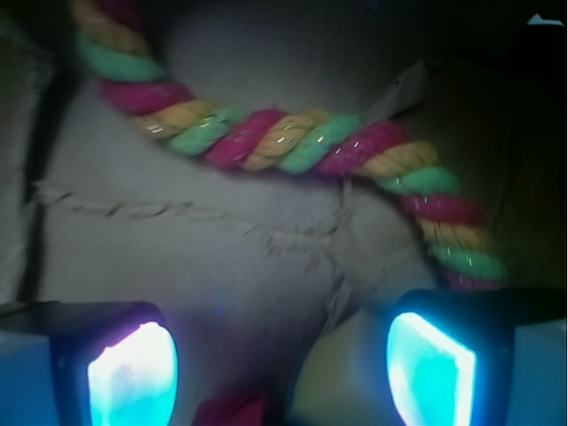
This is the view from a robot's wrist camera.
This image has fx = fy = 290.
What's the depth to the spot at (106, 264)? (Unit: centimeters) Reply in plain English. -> From the viewpoint of this photo, the spot at (106, 264) is 10.0 centimeters away.
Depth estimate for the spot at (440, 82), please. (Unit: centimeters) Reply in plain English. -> Measured from the camera, the spot at (440, 82) is 9.5 centimeters away.
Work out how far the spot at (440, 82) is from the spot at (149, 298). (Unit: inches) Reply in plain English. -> Going straight from the spot at (440, 82) to the spot at (149, 298) covers 4.9 inches.
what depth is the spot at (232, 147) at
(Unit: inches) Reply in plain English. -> The range from the camera to the spot at (232, 147) is 3.3 inches.
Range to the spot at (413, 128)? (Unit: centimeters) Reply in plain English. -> From where the picture was taken, the spot at (413, 128) is about 9.6 centimeters away.
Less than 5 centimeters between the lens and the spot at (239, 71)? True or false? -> False.
